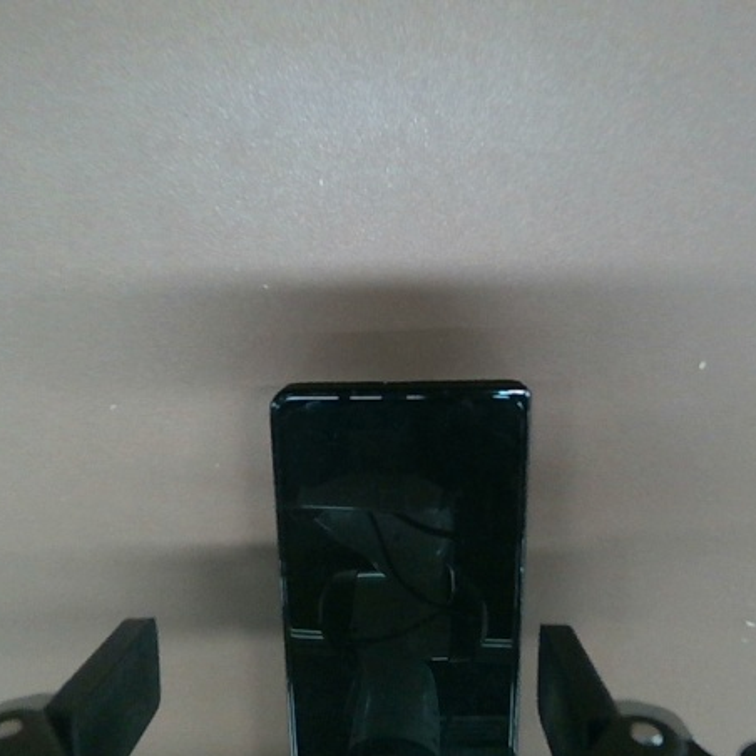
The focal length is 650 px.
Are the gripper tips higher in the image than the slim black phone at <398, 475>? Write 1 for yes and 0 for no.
0
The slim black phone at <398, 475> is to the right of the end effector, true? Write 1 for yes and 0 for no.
1
